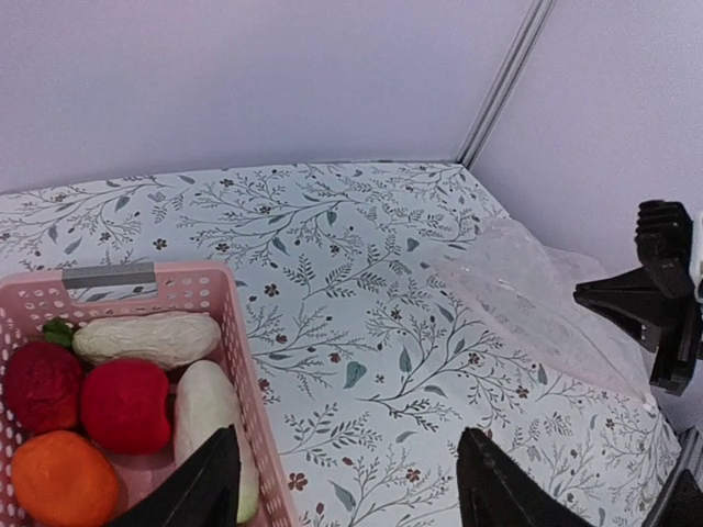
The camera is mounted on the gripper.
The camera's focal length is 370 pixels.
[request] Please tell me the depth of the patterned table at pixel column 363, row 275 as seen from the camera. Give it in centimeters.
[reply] approx. 45.1 cm
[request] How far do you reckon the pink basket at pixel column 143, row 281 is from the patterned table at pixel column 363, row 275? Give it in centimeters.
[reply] approx. 25.7 cm
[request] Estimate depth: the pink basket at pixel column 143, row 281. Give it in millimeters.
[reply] approx. 270 mm
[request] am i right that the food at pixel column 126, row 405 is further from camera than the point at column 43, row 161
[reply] no
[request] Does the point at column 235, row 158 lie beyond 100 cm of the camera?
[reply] no
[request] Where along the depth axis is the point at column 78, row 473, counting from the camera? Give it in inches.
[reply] approx. 6.7 in
